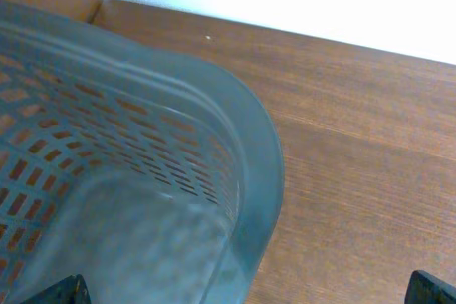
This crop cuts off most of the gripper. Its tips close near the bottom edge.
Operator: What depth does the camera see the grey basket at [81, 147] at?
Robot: 0.38 m.
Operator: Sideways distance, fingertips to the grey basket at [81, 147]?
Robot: 0.20 m to the left.
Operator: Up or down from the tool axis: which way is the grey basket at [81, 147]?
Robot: Down.
